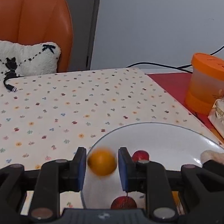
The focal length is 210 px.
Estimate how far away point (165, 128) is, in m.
0.277
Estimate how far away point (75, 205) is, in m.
0.200
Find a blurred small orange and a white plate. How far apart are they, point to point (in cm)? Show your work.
Blurred small orange: pixel (101, 164), depth ≈ 14.5 cm
White plate: pixel (164, 137), depth ≈ 27.4 cm
Difference in the image plane ≈ 8.3 cm
Depth difference = 27.4 − 14.5 = 12.9 cm
Distance = √(difference in the image plane² + depth difference²) = √(8.3² + 12.9²) = 15.3 cm
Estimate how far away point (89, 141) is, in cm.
28.7
